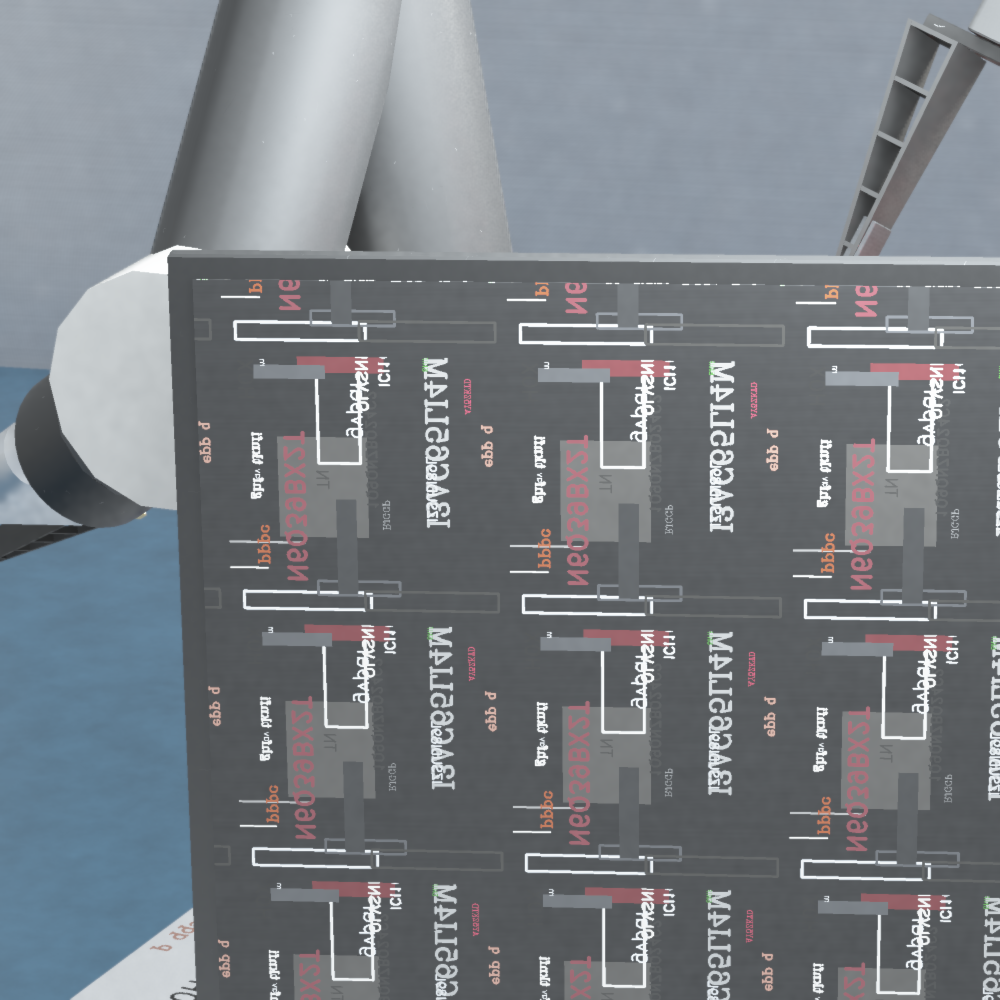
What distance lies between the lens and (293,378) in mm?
1449

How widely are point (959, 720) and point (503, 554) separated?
178 mm

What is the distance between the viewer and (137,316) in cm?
151.5

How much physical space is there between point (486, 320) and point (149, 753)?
2.689m

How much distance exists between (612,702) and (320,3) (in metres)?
0.298

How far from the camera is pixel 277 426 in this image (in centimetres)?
145.5

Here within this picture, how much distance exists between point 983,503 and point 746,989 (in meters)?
0.212

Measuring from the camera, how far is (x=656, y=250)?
16.846ft

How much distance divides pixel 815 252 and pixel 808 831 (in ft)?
11.926

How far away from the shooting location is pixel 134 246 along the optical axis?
5.304 meters

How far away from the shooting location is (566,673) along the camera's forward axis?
1.476m

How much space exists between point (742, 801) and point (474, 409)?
18.0 centimetres

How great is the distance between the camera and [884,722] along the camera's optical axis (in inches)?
57.96

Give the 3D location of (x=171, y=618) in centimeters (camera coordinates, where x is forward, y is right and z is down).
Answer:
(446.0, -36.6, 13.2)

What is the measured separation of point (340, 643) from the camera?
148.0cm

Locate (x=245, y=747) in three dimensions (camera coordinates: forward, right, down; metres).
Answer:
(1.496, -0.095, 0.093)

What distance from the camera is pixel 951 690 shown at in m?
1.466

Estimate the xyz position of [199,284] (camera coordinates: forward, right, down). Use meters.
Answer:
(1.440, -0.108, -0.078)
